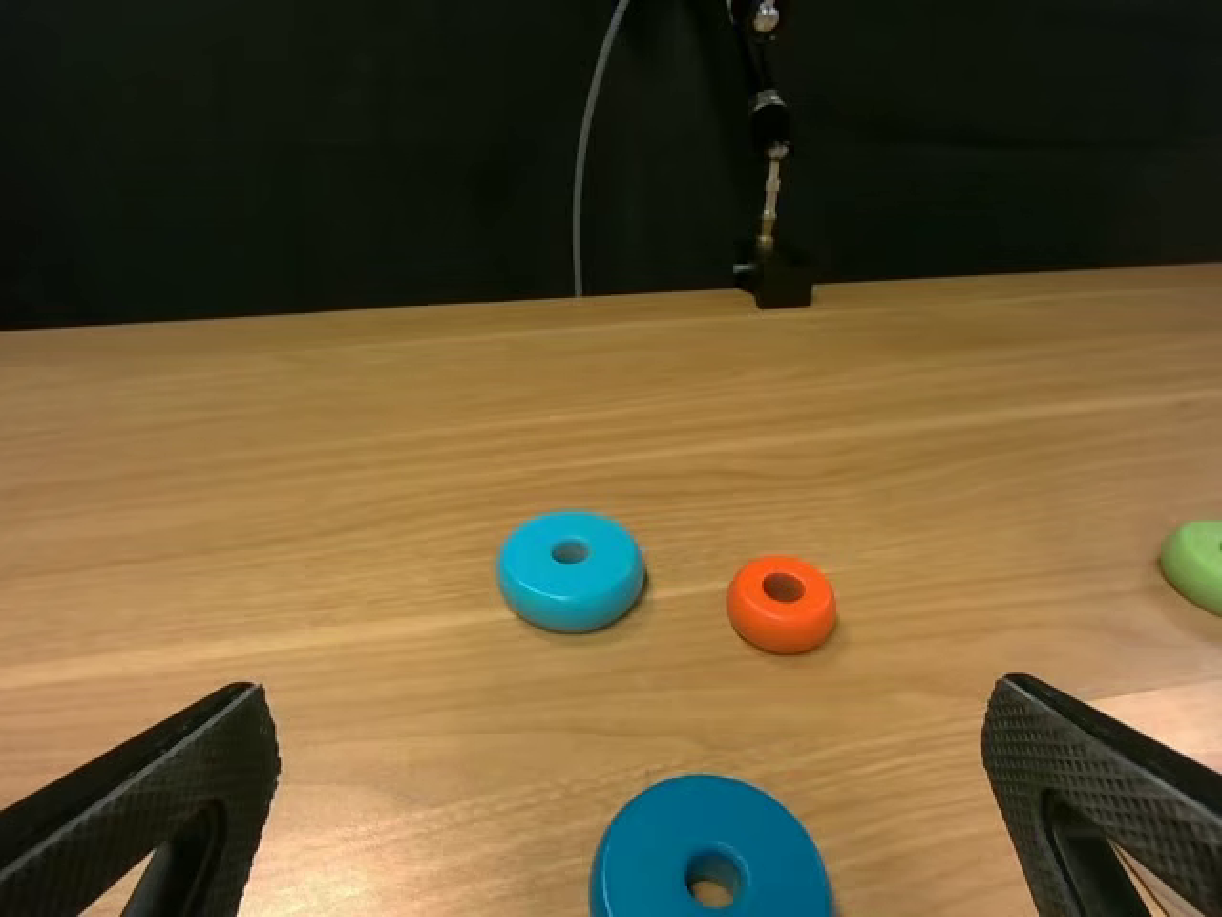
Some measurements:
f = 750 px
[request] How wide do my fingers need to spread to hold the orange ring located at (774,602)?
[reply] 4.1 centimetres.
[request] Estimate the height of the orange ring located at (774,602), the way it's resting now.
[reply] 2.0 centimetres.
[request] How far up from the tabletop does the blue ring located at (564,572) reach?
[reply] 2.1 centimetres.
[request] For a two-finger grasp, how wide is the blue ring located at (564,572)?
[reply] 5.9 centimetres.
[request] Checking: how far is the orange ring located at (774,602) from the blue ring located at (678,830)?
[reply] 10.2 centimetres.
